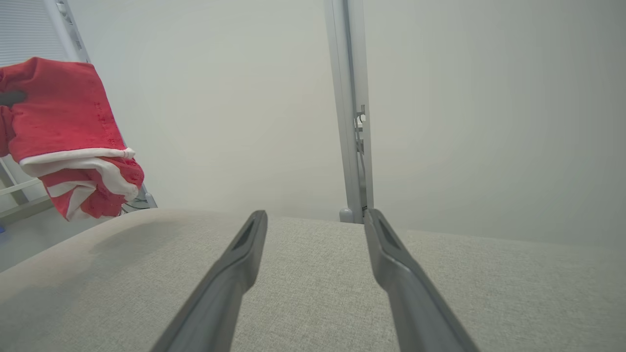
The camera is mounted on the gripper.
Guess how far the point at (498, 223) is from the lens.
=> I'd say 49.2 cm.
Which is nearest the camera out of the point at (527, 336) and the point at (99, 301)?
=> The point at (527, 336), by the look of it.
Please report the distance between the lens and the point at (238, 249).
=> Close to 8.1 cm.
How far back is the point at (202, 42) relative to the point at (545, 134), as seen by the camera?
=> Just about 21.1 cm.
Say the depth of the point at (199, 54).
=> Around 62.6 cm.
